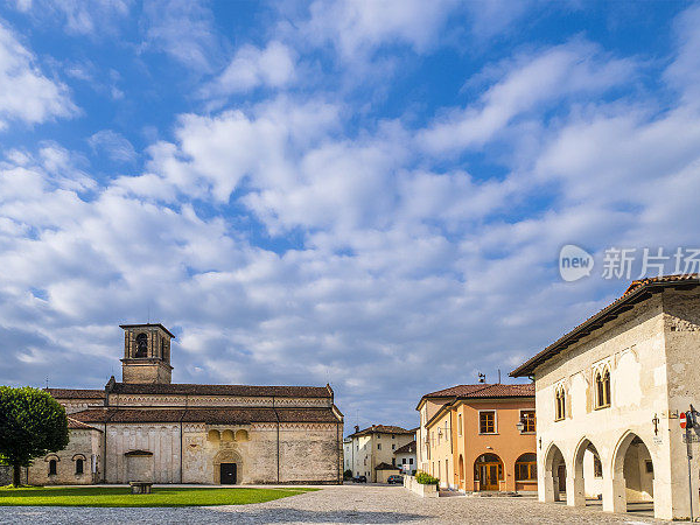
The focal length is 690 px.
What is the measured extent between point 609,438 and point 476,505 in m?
8.34

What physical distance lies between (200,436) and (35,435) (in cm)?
1741

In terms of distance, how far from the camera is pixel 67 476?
189 ft

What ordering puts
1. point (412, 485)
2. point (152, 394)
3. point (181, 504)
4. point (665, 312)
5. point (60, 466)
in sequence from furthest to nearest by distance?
point (152, 394), point (60, 466), point (412, 485), point (181, 504), point (665, 312)

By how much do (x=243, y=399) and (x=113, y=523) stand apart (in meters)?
52.6

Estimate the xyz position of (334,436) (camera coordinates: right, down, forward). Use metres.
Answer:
(-1.46, 16.15, 63.63)

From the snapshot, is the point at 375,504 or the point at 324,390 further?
the point at 324,390

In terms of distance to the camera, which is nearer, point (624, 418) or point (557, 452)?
point (624, 418)

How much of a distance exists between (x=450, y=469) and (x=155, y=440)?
95.2 feet

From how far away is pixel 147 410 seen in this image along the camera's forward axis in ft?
220

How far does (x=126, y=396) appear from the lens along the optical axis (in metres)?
68.0

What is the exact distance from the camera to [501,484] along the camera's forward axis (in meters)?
39.8

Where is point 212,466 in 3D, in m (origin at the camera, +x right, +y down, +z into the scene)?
(-12.25, 18.20, 61.43)

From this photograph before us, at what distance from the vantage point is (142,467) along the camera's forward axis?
61.1 meters

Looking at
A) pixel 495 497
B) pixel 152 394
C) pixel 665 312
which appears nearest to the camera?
pixel 665 312

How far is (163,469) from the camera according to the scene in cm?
6115

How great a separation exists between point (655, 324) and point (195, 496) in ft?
84.7

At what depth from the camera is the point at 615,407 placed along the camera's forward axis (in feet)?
71.8

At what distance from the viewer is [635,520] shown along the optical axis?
19080 mm

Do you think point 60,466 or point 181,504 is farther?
point 60,466

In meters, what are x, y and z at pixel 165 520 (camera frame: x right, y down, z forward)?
(-5.56, 7.76, 20.65)

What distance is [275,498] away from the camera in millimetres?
35694

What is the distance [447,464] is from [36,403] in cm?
2919
